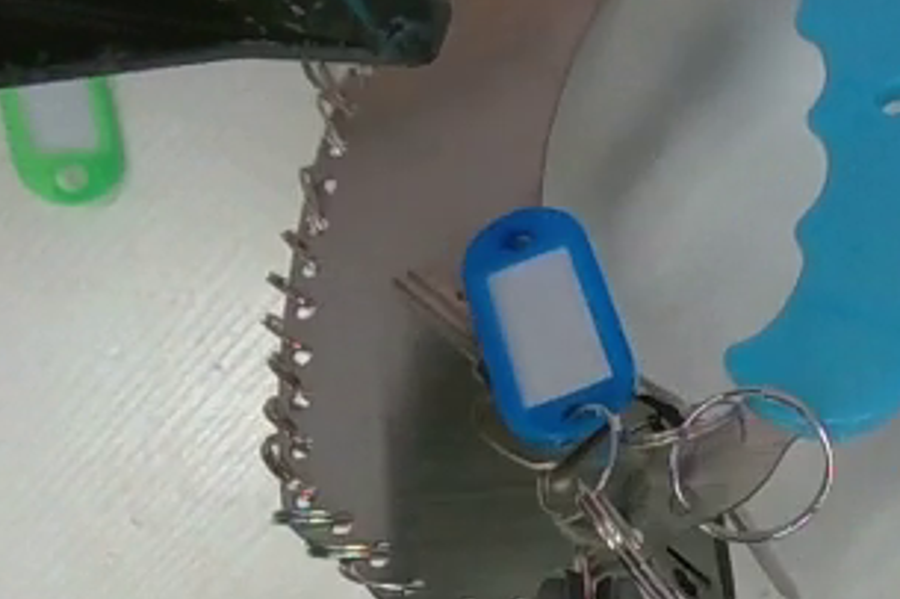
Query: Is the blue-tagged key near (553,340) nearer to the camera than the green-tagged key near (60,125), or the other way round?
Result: the blue-tagged key
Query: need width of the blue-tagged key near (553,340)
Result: 0.8 in
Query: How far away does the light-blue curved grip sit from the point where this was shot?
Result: 6.4 in
